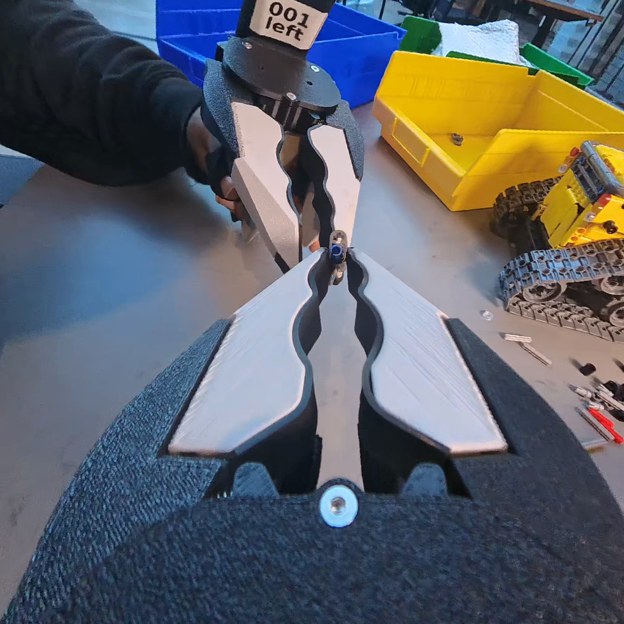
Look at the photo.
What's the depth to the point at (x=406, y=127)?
38.1 cm.
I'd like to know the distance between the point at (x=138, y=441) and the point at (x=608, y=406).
30.4 cm.
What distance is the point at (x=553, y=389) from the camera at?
24.3 cm.
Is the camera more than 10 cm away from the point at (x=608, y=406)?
Yes.
